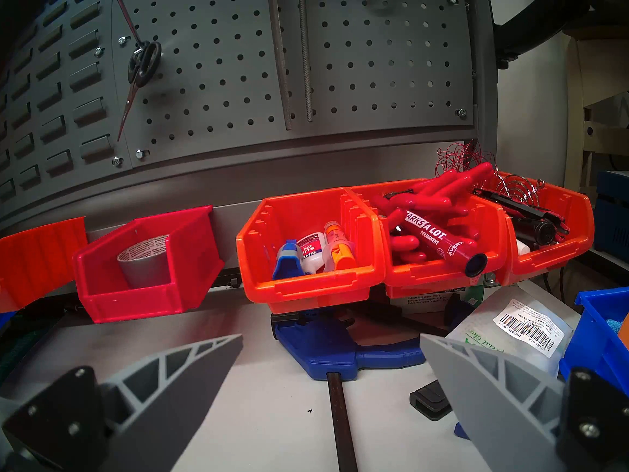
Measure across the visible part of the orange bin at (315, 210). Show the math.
Physical size ≈ 10.2 cm
Edge pixels: (239, 261), (382, 239)
Size in the image = √((382 - 239)² + (261 - 239)²) = 145 px
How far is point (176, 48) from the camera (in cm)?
25.8
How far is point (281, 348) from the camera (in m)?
0.306
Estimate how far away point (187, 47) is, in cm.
26.0
